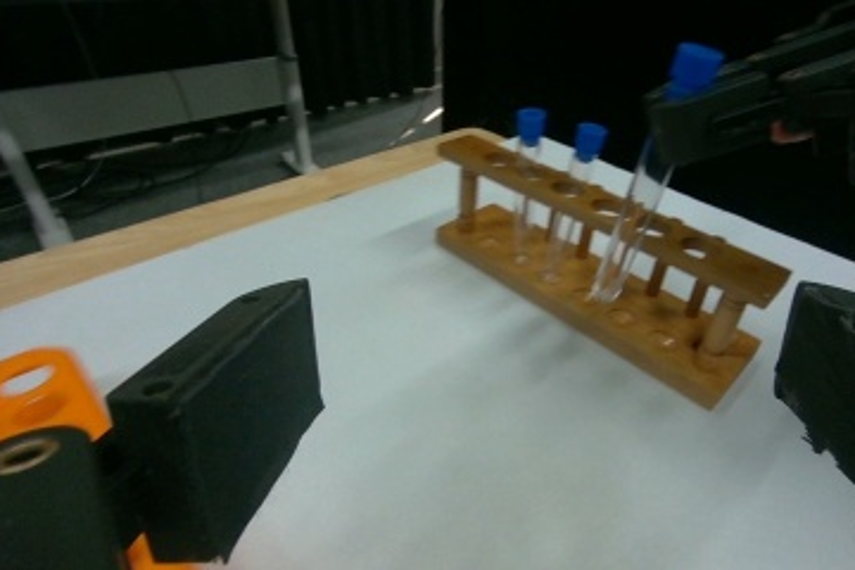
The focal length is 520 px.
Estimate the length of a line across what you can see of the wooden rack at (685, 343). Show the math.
Real size ≈ 23.2 cm
Edge pixels: (459, 204), (758, 343)
Apparent size = √((758 - 459)² + (343 - 204)²) = 330 px
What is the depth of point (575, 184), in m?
0.325
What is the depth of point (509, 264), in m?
0.380
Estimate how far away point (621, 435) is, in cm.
28.2
